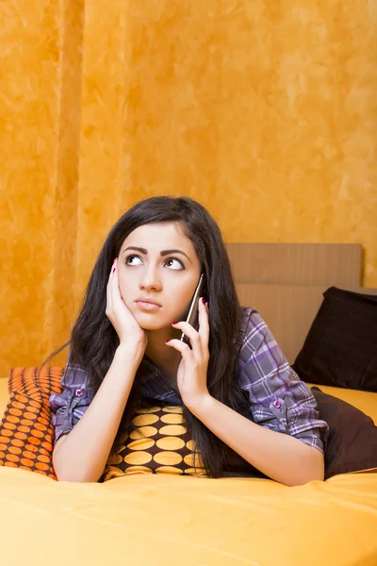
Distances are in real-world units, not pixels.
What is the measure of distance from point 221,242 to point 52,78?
301 cm

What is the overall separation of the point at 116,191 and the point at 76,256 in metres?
0.50

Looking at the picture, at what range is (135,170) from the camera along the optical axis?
4.54 metres

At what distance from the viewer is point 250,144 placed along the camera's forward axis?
13.3ft

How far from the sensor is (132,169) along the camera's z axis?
4547 mm

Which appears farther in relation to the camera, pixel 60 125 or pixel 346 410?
pixel 60 125

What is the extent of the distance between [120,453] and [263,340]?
391mm

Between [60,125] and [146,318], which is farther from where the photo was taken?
[60,125]

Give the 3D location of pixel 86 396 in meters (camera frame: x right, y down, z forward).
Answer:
(-0.23, 0.25, 1.58)

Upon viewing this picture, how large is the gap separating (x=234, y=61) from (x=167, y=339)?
294 centimetres

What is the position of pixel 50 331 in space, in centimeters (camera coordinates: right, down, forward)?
(-83, 29, 432)

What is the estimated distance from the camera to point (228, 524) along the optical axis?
111 cm

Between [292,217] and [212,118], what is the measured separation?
81cm

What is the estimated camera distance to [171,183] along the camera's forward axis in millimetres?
4391

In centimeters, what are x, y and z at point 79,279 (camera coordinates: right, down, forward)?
(-68, -2, 447)

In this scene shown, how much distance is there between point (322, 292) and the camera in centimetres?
359

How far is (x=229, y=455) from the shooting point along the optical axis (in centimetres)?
151

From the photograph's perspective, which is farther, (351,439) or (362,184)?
(362,184)

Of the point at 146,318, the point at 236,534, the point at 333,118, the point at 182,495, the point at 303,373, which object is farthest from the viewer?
the point at 333,118

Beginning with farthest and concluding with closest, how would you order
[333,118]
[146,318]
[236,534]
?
1. [333,118]
2. [146,318]
3. [236,534]

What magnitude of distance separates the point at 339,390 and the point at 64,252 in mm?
2056

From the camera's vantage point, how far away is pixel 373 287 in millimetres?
3664

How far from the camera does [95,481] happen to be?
1.43 m
